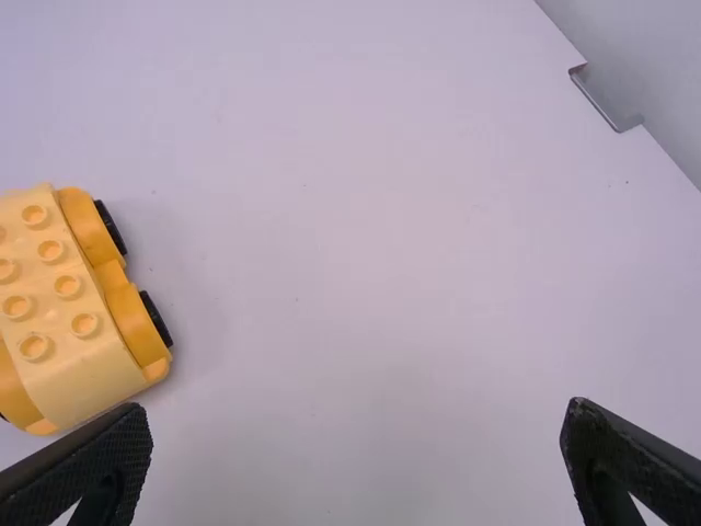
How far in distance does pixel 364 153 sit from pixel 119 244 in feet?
0.469

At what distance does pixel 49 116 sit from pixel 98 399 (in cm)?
15.7

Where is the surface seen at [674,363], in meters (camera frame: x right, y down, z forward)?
(0.192, 0.057, 0.253)

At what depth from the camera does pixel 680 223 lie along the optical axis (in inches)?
11.82

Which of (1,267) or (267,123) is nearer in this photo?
(1,267)

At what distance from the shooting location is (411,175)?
26.0 cm

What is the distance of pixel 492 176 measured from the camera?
0.275 metres

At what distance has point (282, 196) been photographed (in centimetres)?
23.5

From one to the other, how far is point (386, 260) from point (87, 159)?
0.163 meters

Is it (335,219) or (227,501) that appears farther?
(335,219)

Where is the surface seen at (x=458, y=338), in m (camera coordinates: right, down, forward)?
(0.056, 0.037, 0.227)

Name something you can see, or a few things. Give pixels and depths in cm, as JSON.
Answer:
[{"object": "car", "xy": [65, 306], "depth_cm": 15.2}]

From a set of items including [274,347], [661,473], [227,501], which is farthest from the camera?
[274,347]

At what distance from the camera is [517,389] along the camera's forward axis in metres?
0.223

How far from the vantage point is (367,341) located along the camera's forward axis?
215mm

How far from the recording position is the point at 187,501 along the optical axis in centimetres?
17.2

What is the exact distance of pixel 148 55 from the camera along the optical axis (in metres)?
0.250

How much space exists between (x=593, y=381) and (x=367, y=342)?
0.130 m
